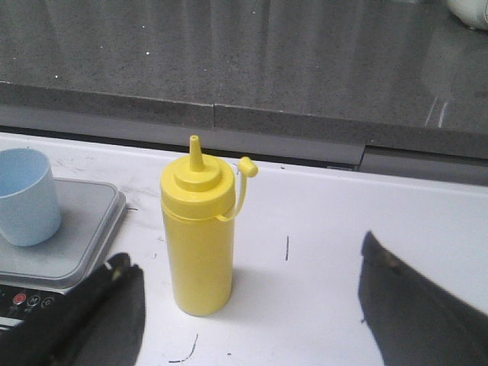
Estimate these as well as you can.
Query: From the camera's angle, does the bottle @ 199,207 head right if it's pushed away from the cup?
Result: yes
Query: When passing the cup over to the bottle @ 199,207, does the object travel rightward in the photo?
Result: yes
